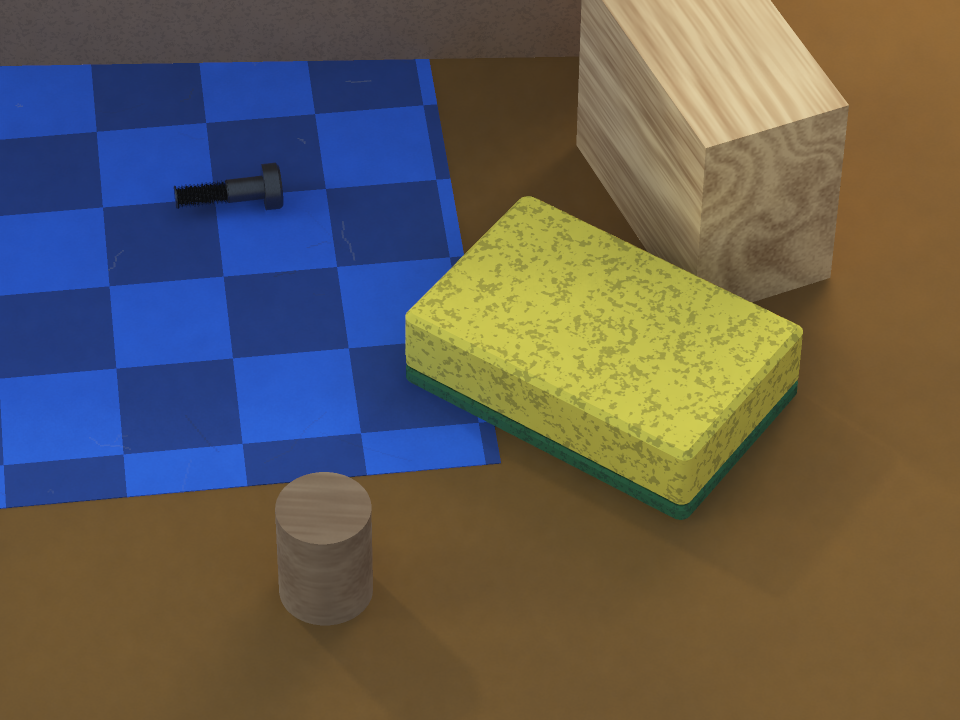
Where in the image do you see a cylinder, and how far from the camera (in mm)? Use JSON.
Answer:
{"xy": [324, 548], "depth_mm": 1060}

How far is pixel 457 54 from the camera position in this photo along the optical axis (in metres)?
1.256

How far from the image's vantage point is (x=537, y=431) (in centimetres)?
112.7

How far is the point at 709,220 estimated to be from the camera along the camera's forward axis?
1142 mm

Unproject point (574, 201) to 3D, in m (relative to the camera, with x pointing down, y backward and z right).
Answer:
(-0.052, -1.210, 0.031)

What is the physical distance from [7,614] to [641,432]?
0.195 metres

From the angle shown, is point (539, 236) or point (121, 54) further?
point (121, 54)

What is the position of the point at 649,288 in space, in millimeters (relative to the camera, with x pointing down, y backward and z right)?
(-22, -1140, 52)

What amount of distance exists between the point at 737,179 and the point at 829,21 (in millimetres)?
157

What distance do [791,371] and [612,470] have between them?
0.217 ft

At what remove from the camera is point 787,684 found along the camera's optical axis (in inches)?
42.17

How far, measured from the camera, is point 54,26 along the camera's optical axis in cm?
124.1

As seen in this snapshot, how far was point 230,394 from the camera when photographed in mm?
1149

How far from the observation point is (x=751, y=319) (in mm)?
1131

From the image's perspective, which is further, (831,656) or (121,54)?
(121,54)

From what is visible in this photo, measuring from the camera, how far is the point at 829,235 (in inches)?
46.13

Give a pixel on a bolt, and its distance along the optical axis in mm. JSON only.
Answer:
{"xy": [236, 190], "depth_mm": 1197}

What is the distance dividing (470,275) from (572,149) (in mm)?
100

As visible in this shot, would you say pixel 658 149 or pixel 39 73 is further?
pixel 39 73
